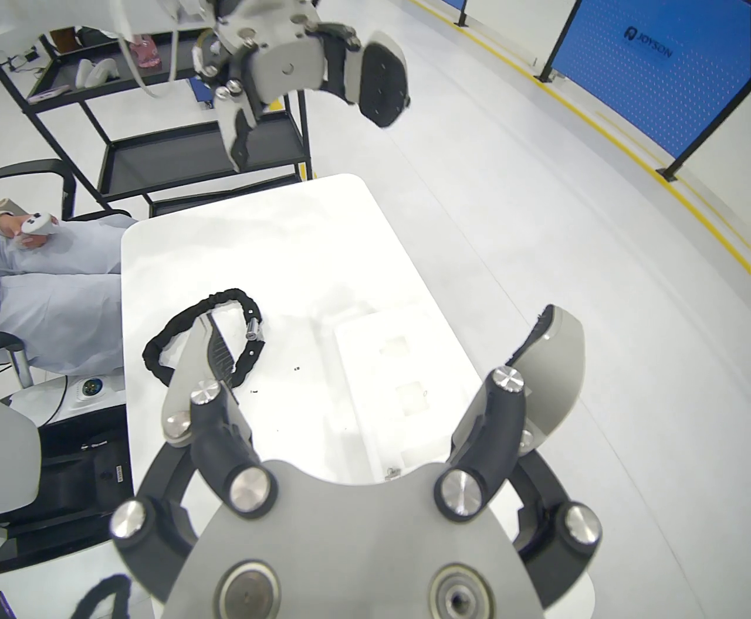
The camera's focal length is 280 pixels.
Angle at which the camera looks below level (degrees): 65
